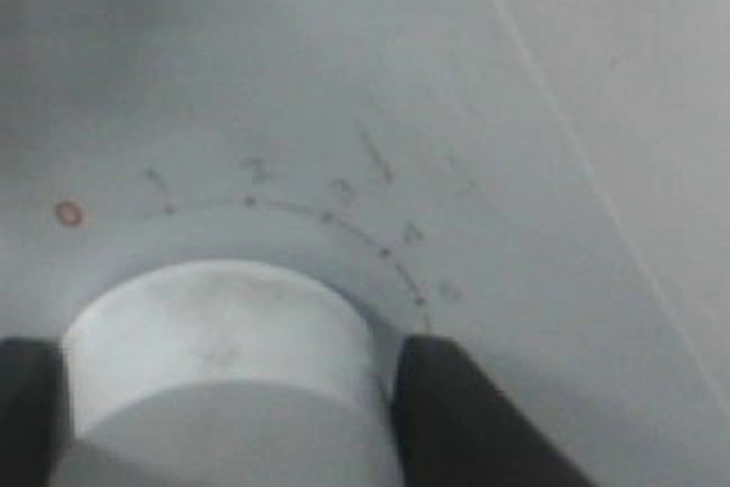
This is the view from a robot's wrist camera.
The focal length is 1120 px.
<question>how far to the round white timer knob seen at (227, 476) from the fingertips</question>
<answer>0.6 in</answer>
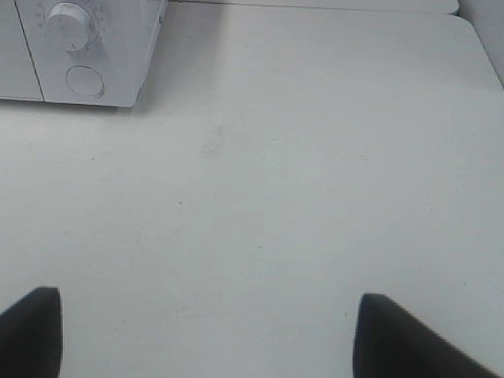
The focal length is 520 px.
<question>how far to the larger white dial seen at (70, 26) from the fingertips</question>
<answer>15.2 in</answer>
